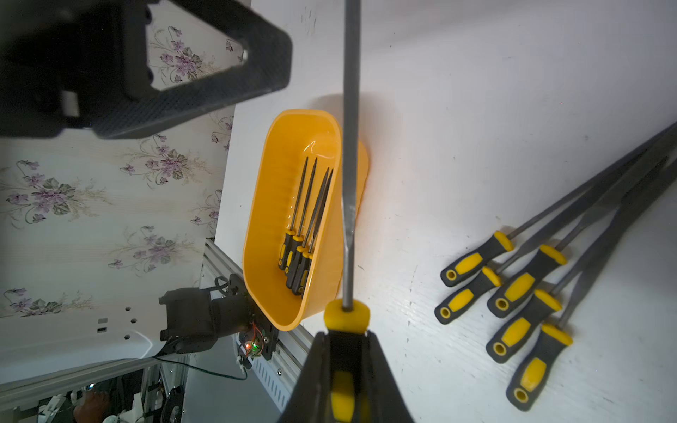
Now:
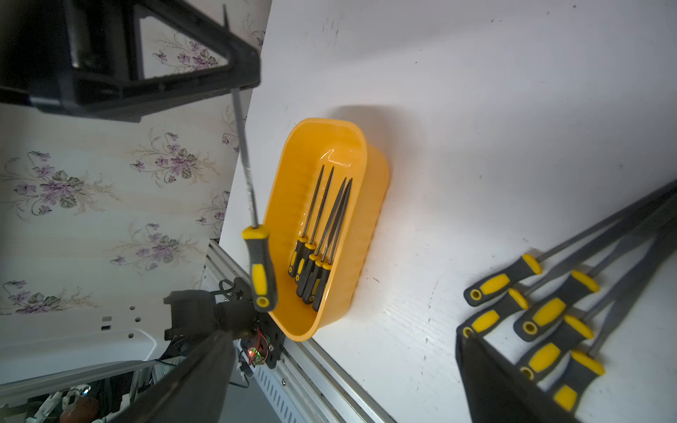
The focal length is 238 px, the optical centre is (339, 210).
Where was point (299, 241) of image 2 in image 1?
[287, 234]
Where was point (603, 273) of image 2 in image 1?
[570, 245]
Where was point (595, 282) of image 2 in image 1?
[562, 255]
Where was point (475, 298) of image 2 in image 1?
[451, 279]
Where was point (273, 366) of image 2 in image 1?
[269, 357]
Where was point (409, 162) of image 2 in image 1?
[387, 148]
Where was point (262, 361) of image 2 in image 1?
[258, 353]
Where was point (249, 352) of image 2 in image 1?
[246, 345]
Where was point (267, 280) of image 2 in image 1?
moved
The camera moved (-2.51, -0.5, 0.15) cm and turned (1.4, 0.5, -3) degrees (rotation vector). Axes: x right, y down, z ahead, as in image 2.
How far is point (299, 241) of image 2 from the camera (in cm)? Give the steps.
Match in image 1: (287, 234)
Lens distortion: small
Corrected for the turn = (287, 234) rotated by (-1.4, -0.5, 3) degrees = (283, 237)
Disparity in x = 283 − 299 = -16 px
Pixels from centre = 283 − 339 = -56 px
Depth = (focal length × move right − pixels from centre × move ahead) ÷ disparity = (238 × (-2.51) − (-56) × 0.15) ÷ (-16) = (-597.38 − (-8.4)) ÷ (-16) = -588.98 ÷ (-16) = 36.8 cm
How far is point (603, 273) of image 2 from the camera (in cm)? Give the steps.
Match in image 1: (570, 245)
Lens distortion: small
Corrected for the turn = (570, 245) rotated by (-1.4, -0.5, 3) degrees = (565, 263)
Disparity in x = 565 − 603 = -38 px
Pixels from centre = 565 − 339 = 226 px
Depth = (focal length × move right − pixels from centre × move ahead) ÷ disparity = (238 × (-2.51) − 226 × 0.15) ÷ (-38) = (-597.38 − 33.9) ÷ (-38) = -631.28 ÷ (-38) = 16.6 cm
